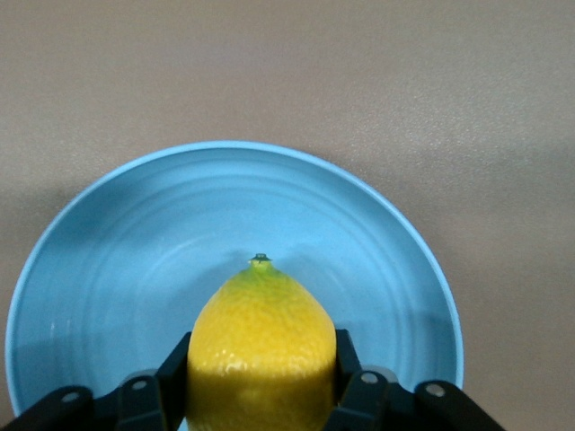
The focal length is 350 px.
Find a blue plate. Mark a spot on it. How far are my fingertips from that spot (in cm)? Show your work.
Where the fingertips would meet: pixel (266, 343), depth ≈ 16.4 cm
Blue plate: pixel (119, 277), depth ≈ 16.2 cm
Forward = object depth − fingertip depth = 16.2 − 16.4 = -0.2 cm
Right of the fingertips ≈ -6.9 cm
Down from the fingertips ≈ -3.1 cm
Distance = √(forward² + right² + down²) = √((-0.2)² + (-6.9)² + (-3.1)²) = 7.6 cm
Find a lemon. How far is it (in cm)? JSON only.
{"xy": [262, 347], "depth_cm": 10.9}
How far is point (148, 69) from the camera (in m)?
0.161
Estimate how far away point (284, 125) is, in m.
0.162
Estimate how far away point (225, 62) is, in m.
0.160
